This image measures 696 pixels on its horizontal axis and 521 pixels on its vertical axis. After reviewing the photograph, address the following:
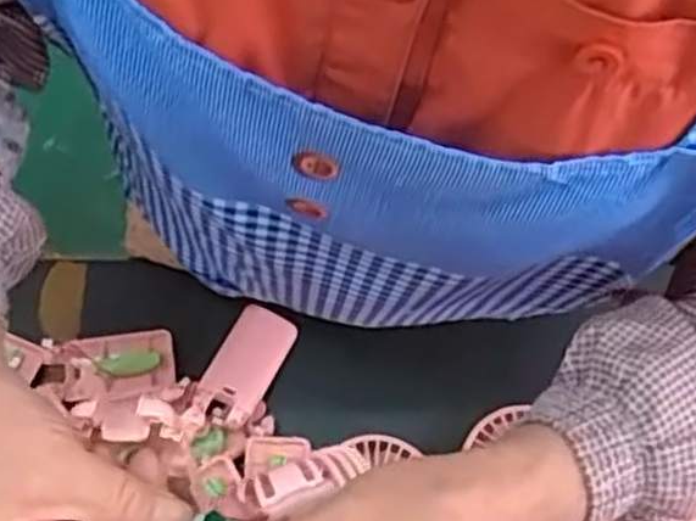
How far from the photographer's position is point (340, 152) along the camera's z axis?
30.2cm

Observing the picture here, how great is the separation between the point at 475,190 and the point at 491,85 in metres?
0.040

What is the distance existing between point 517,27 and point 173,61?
10.4cm

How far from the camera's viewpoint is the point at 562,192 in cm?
29.5

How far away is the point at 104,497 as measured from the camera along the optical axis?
0.294 metres

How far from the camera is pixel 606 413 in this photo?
33.2 cm

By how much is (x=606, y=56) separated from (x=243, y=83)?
10.6 cm

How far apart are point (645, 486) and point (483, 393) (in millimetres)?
350

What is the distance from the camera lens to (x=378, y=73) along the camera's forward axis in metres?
0.286

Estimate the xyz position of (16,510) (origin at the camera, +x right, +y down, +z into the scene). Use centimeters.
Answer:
(-10.5, 8.0, 28.0)

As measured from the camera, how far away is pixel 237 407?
2.131 ft

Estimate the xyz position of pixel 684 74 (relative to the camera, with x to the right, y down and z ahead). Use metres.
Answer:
(0.090, -0.049, 0.253)

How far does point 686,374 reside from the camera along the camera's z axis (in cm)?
34.1

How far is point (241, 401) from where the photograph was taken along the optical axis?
653 millimetres

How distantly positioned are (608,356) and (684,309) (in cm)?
4.6

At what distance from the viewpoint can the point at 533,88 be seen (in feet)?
0.861

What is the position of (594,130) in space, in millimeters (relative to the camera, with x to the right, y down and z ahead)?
(72, -37, 272)
